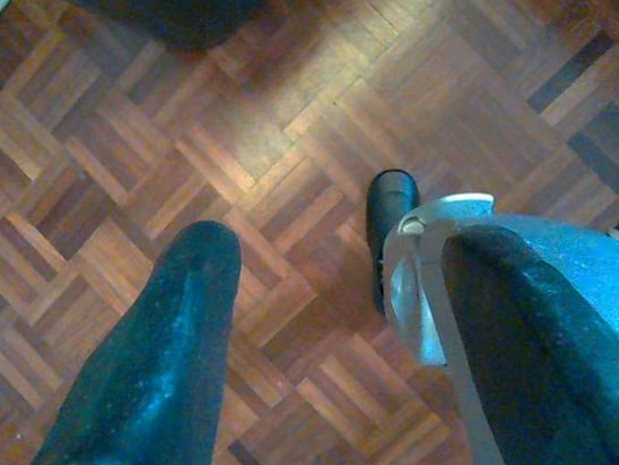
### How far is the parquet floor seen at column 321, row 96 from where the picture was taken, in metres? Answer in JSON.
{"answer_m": 0.612}

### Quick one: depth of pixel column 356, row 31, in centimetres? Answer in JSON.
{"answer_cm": 59.7}

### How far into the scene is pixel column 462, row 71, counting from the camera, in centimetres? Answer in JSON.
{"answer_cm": 59.2}

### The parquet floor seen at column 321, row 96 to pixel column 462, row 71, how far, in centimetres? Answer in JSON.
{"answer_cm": 19.1}

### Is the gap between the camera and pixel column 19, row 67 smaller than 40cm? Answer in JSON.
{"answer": false}

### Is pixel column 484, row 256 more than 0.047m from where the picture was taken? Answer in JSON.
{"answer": true}

